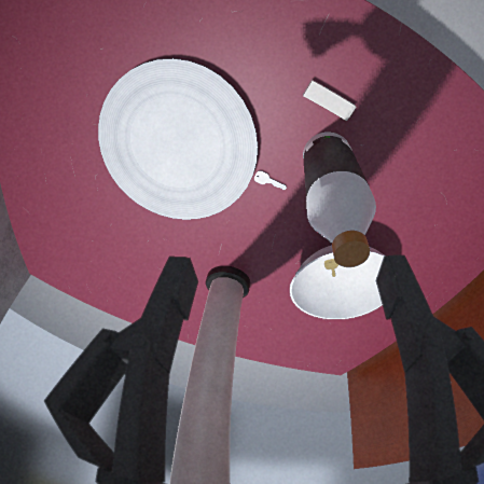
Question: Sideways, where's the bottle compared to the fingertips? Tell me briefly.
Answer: For the bottle: 4.5 cm to the right.

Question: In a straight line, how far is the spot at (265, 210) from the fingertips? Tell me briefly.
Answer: Approximately 31.8 cm.

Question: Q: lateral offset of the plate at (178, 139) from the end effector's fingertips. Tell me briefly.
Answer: About 15.0 cm to the left.

